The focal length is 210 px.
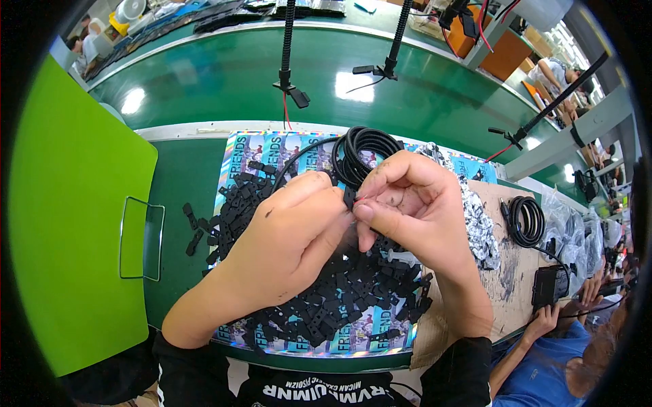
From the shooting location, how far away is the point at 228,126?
353 mm

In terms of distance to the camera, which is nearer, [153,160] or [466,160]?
[153,160]

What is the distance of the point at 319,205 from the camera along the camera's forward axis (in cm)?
13.1

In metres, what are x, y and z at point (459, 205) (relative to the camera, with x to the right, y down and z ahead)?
(0.100, -0.002, 0.137)

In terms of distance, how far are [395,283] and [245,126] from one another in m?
0.386

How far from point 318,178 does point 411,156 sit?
0.223ft

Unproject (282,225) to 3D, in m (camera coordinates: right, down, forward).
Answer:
(-0.027, 0.011, 0.122)

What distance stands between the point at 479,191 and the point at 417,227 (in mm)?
341

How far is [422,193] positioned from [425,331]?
284mm

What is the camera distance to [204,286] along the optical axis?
0.565 feet

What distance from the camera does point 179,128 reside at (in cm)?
34.6

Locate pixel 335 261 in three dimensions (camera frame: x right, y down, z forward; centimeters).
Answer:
(1.0, 7.9, 30.6)

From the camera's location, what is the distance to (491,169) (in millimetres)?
375

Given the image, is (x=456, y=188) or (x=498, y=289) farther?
(x=498, y=289)

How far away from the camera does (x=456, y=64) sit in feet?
1.706

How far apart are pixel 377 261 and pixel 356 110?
1.790m

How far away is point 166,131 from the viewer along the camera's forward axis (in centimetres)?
33.9

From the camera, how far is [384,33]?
0.468 meters

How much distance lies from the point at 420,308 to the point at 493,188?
0.306 metres

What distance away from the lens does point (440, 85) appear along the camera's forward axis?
0.656 meters
